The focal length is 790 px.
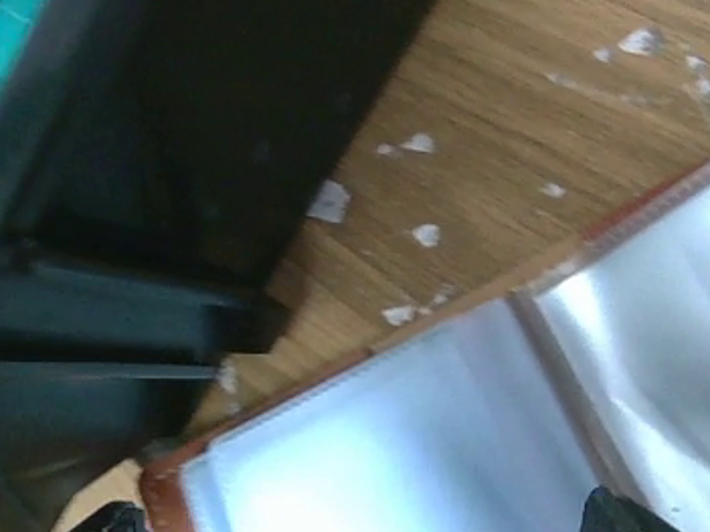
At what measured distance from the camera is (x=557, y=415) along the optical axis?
5.29 inches

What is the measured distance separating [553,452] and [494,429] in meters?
0.011

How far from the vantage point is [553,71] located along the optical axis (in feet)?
0.474

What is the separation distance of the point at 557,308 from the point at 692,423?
29mm

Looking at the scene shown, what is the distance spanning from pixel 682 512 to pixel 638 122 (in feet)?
0.215

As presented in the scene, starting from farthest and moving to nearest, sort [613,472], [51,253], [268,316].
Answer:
1. [268,316]
2. [613,472]
3. [51,253]

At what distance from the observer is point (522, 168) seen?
144 millimetres

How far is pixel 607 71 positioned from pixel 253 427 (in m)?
0.095

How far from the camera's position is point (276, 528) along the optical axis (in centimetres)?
15.4

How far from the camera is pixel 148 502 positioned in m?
0.166

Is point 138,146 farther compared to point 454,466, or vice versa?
point 454,466

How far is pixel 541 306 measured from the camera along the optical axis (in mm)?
139

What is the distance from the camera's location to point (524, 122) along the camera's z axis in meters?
0.145

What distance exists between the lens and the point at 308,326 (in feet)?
0.518

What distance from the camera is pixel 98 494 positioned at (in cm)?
17.3

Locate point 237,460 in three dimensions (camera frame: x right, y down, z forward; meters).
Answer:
(-0.024, 0.039, 0.159)

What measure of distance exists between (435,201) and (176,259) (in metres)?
0.051

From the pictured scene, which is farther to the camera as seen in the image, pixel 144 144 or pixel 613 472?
pixel 613 472

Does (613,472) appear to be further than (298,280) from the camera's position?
No

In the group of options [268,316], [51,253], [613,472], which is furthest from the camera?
[268,316]

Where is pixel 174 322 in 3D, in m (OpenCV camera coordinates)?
(-0.029, 0.009, 0.129)

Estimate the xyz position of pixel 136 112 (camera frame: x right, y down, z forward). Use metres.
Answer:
(-0.027, -0.019, 0.099)

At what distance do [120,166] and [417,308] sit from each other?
0.219 feet
